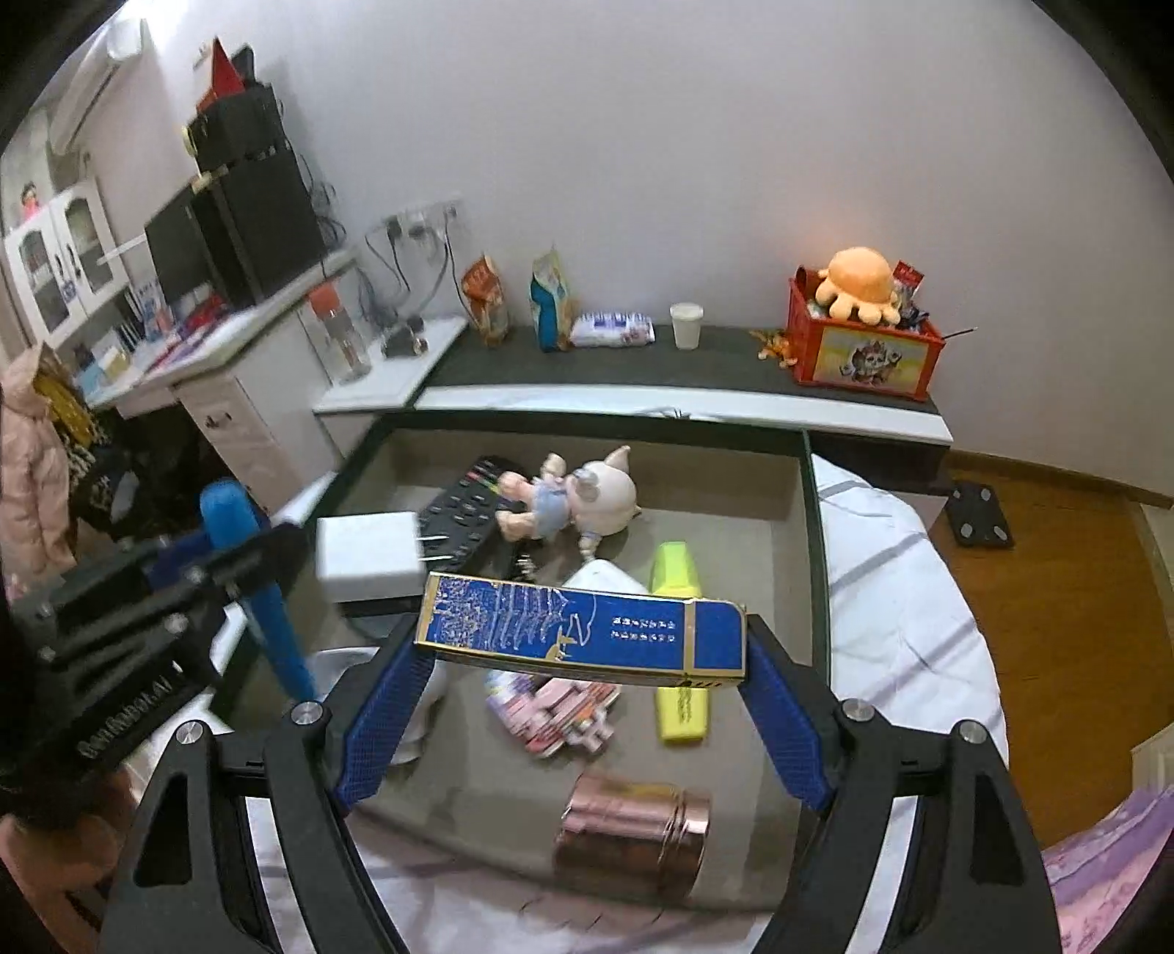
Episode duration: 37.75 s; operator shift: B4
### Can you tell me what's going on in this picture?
A gripper holds a slim blue and gold box above a large open box of assorted items, including a remote control, a doll and a yellow highlighter, in a lived-in room.

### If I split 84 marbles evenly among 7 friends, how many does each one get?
Each friend gets 12 marbles.

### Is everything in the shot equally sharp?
No, some parts look blurry.

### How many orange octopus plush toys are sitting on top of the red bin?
There is one orange octopus plush toy.

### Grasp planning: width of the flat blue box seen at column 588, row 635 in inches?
0.8

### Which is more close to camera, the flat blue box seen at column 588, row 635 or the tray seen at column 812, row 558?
flat blue box

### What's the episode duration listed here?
37.75 s

